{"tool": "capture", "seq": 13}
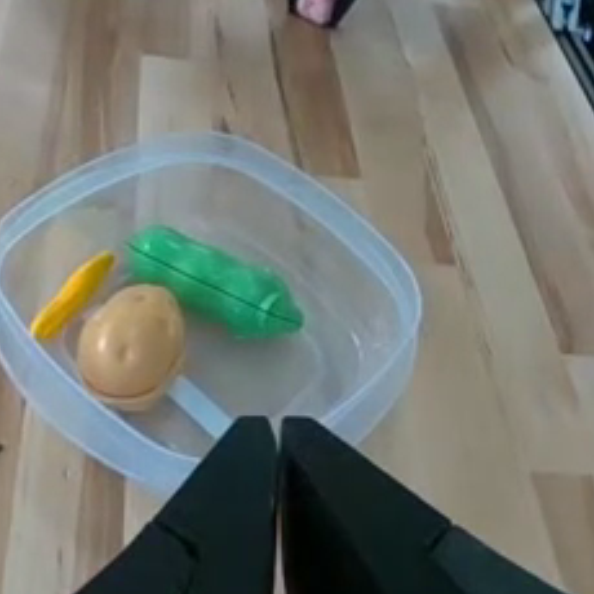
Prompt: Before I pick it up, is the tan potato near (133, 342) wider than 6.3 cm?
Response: nope

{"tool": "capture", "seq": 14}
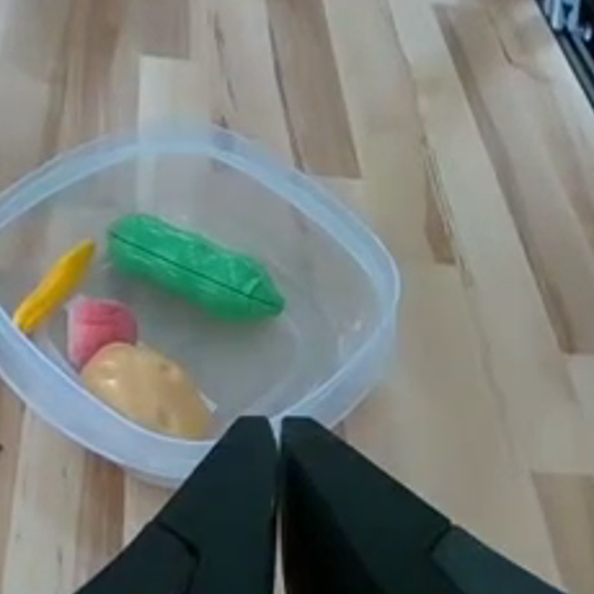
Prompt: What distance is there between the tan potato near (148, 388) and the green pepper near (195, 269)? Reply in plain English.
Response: I get 7.0 cm.

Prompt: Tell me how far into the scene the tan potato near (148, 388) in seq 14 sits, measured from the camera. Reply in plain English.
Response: Around 34.9 cm.

